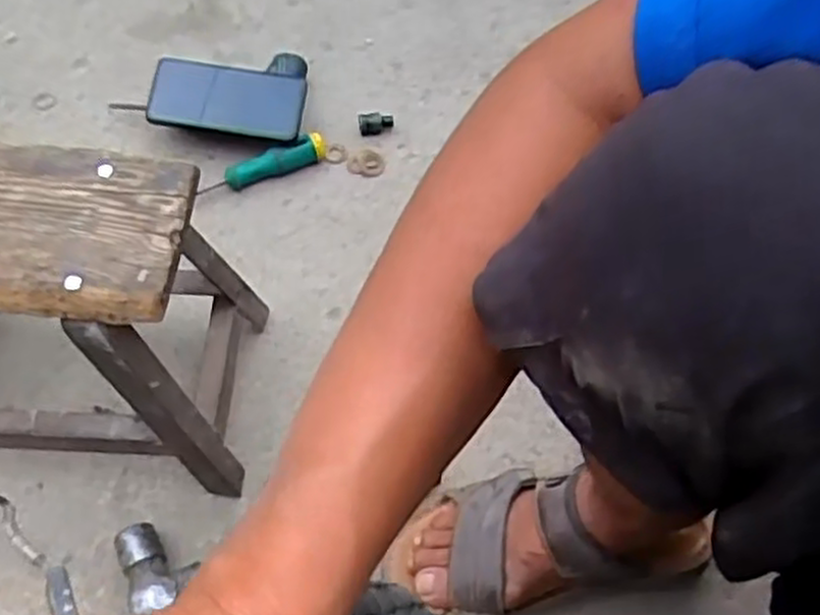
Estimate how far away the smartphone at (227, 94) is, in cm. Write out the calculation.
Edge pixels: (152, 79), (305, 103)
Real size across the view ≈ 15.3 cm
Size in pixels = √((305 − 152)² + (103 − 79)²) = 155 px
Focal length ≈ 780 px
Depth = focal length × real size / size in pixels = 780 × 15.3 / 155 = 77.0 cm
